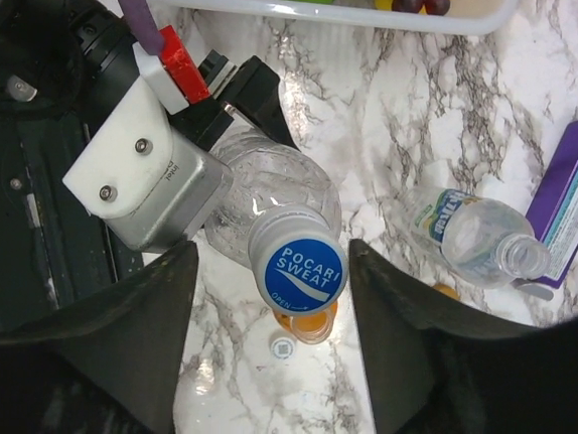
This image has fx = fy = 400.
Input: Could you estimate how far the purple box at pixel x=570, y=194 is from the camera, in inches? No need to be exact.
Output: 17
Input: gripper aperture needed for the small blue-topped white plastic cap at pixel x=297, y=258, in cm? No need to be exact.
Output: 3
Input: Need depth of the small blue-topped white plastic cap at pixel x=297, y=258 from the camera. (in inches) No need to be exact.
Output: 5
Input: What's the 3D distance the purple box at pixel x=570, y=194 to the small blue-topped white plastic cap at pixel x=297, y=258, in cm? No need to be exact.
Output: 43
